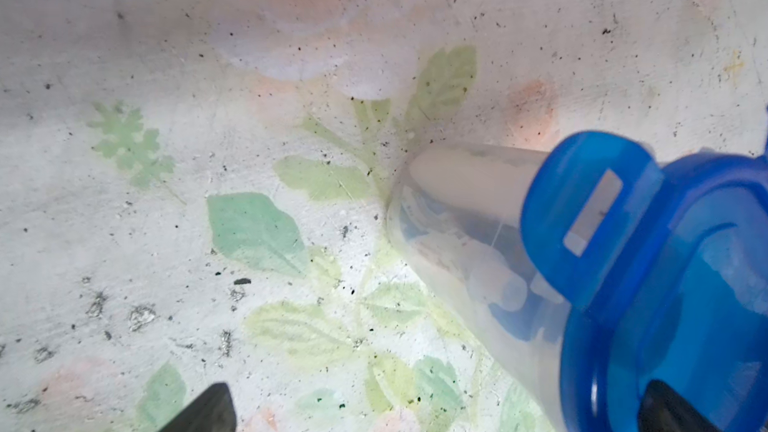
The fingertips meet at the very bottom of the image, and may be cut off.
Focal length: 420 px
the blue lid lateral side vs the fingertips = right
jaw tips to the handle at <593, 153> forward along the tool axis (mm) = 17
the handle at <593, 153> side-to-side offset from the fingertips (mm; positive means right) = 32
forward gap from the jaw tips along the tool axis to the blue lid (mm) = 15
